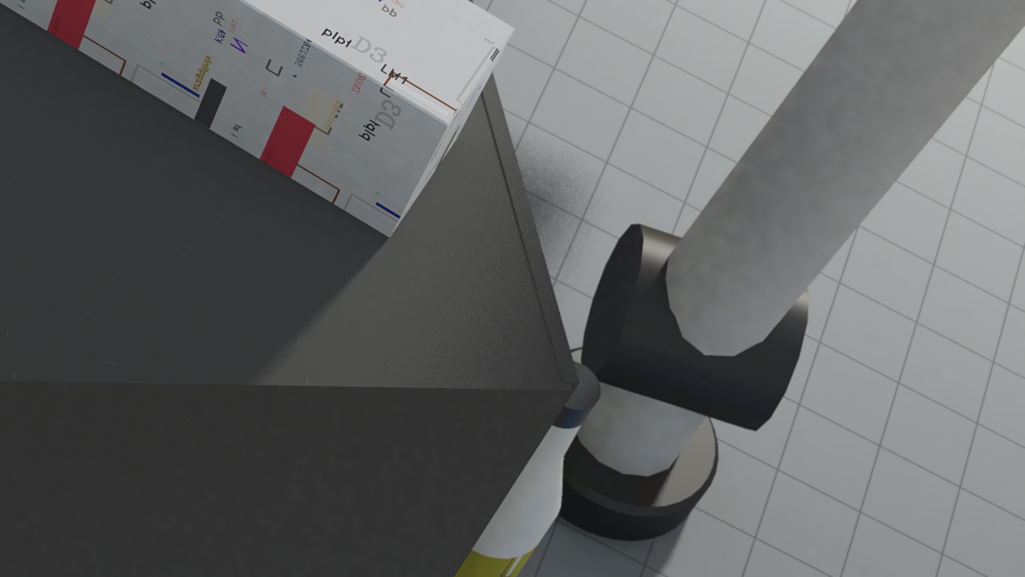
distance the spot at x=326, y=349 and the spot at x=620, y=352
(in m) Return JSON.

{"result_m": 0.45}

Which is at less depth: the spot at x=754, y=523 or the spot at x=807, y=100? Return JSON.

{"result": "spot at x=807, y=100"}

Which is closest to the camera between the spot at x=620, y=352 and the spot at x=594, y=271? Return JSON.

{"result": "spot at x=620, y=352"}

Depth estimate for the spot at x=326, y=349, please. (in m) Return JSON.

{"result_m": 1.08}

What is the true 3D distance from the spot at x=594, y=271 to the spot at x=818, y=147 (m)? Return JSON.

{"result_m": 0.40}

